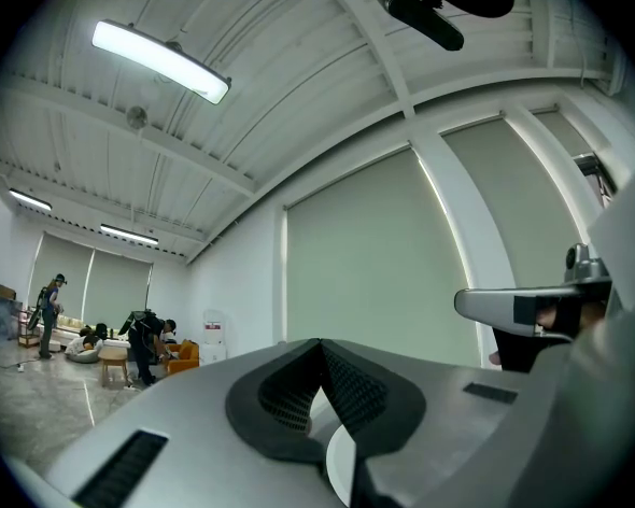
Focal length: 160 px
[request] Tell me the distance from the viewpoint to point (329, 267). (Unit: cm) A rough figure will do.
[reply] 144
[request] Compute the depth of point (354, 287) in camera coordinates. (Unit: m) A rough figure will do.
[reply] 1.24
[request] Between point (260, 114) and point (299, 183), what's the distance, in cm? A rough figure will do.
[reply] 81
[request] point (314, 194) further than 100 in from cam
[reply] no
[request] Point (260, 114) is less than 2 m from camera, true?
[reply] yes
